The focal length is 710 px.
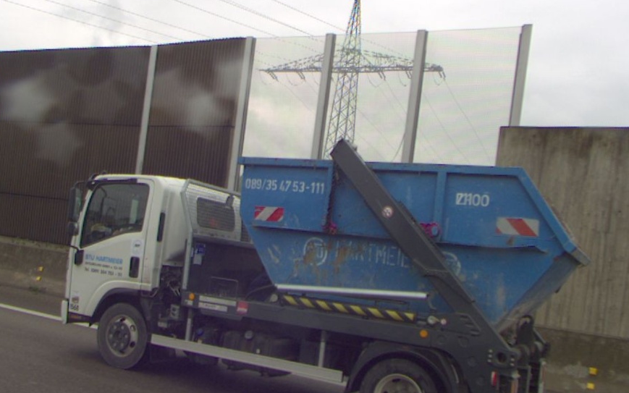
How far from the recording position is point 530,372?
20.1 ft

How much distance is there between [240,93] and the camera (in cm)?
1649

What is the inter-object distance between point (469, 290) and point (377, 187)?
4.18 ft

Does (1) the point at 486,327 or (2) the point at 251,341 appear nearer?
(1) the point at 486,327

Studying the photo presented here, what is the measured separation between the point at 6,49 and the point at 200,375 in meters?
15.5

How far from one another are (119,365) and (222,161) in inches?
346

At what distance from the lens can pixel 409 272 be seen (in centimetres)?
681

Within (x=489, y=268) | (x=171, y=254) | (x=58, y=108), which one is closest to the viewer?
(x=489, y=268)

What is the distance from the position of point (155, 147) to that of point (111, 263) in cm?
975

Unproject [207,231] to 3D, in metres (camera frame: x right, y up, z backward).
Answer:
(-1.17, -0.37, -7.70)

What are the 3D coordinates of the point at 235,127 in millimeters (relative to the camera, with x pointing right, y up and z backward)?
(-1837, 1515, -16455)

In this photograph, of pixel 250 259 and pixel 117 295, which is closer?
pixel 250 259

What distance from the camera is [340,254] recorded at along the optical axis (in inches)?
281

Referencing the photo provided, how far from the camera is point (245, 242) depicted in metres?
7.37

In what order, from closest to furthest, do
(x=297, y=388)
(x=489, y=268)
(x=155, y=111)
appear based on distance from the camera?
(x=489, y=268), (x=297, y=388), (x=155, y=111)

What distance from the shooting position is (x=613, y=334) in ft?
40.4

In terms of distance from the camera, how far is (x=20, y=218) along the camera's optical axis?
63.6 ft

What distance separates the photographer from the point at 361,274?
7.01 meters

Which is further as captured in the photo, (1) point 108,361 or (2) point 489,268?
(1) point 108,361

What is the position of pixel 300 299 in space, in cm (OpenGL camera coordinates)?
(-18, -116, -831)

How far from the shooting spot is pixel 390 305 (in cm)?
690

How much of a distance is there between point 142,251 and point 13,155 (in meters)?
13.6

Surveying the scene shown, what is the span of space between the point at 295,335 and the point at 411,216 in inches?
69.1
